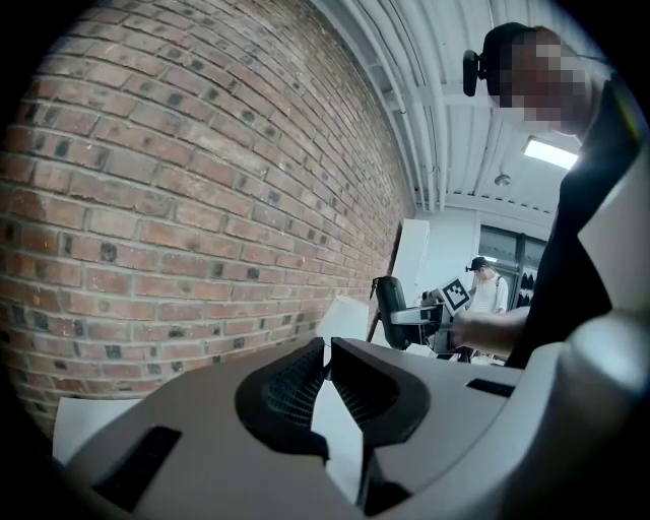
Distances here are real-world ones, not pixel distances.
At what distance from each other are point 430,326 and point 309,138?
0.688 m

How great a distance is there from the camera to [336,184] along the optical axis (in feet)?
2.143

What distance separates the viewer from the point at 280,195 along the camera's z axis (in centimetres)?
45.6

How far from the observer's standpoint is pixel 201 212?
29.6 cm

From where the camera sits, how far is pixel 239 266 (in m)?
0.400

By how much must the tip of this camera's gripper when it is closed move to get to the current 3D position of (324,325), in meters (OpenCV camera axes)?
(-0.006, 0.211, 0.474)

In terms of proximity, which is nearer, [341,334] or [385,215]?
[341,334]

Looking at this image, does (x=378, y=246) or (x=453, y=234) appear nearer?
(x=378, y=246)

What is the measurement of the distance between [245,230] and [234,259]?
87 mm

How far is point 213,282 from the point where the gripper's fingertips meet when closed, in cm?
38.2

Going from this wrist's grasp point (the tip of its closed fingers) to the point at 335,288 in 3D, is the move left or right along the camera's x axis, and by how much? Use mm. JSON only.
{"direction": "right", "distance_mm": 56}

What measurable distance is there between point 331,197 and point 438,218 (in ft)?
8.249

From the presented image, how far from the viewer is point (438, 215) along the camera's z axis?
2231 mm

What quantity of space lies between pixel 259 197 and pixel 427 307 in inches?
19.56

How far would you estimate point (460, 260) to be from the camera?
1.946 meters

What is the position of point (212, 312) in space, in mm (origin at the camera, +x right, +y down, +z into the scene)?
(-305, 145, 356)

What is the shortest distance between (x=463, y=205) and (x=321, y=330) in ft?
9.934

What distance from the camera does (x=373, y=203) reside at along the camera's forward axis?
39.20 inches

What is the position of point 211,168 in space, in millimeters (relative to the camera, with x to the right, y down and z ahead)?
(-267, -219, 285)

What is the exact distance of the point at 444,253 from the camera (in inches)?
82.42

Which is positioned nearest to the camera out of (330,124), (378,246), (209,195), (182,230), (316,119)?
(182,230)

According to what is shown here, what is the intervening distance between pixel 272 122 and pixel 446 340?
0.732 m

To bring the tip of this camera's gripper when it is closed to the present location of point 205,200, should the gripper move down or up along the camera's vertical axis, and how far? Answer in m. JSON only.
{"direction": "up", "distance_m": 0.193}

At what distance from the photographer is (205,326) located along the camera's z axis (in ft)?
1.121

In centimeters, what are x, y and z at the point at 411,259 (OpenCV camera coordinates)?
(90.4, -0.1, 145.3)

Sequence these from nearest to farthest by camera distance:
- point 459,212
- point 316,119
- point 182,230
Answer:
point 182,230 < point 316,119 < point 459,212

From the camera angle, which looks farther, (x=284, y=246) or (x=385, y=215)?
(x=385, y=215)
